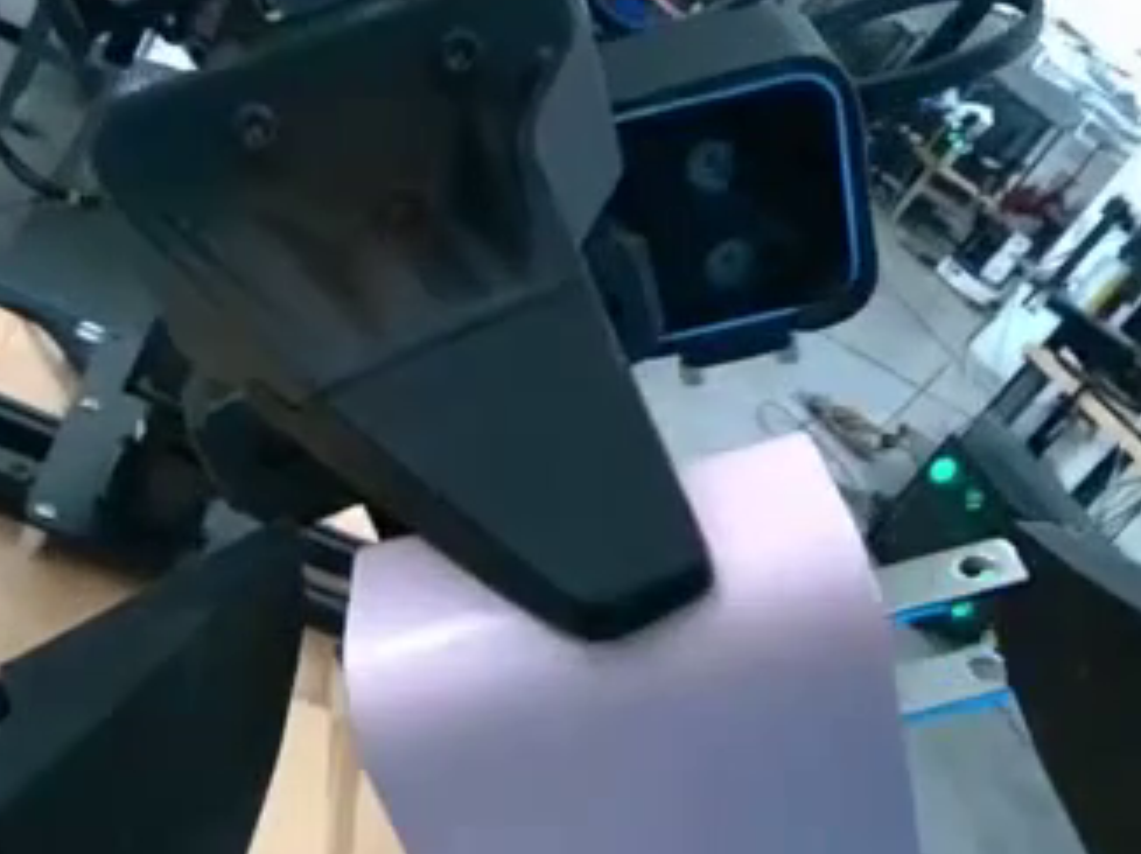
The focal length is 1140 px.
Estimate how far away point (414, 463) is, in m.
0.10
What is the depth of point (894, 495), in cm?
398.4
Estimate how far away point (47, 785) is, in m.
0.06
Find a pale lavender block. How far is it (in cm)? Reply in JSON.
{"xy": [642, 789], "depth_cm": 9.0}
